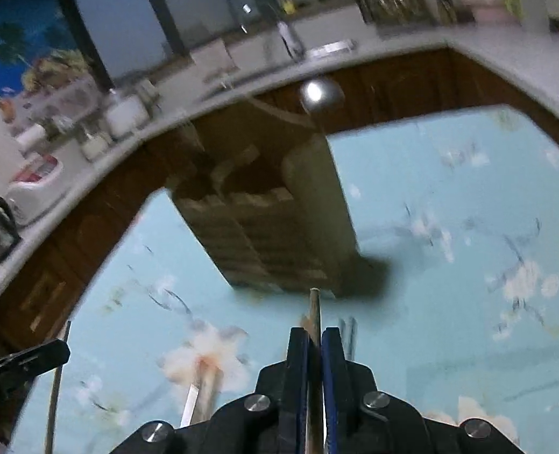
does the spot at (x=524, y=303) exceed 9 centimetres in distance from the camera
Yep

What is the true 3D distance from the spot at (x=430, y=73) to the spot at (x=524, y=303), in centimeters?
112.3

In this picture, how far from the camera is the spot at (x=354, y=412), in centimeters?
7.3

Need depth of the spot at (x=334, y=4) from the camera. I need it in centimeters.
140.3

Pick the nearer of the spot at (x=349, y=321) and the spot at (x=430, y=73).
spot at (x=349, y=321)

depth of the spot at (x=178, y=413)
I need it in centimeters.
25.8

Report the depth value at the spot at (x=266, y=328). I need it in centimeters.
30.3

